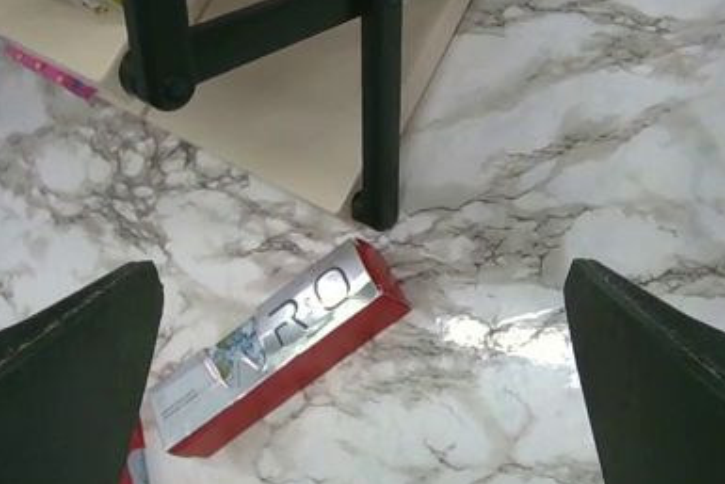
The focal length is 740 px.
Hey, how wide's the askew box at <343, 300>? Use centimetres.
Looks like 5.7 centimetres.

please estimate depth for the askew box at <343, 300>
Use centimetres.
Approximately 45.8 centimetres.

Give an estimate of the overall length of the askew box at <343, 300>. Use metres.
It's about 0.189 metres long.

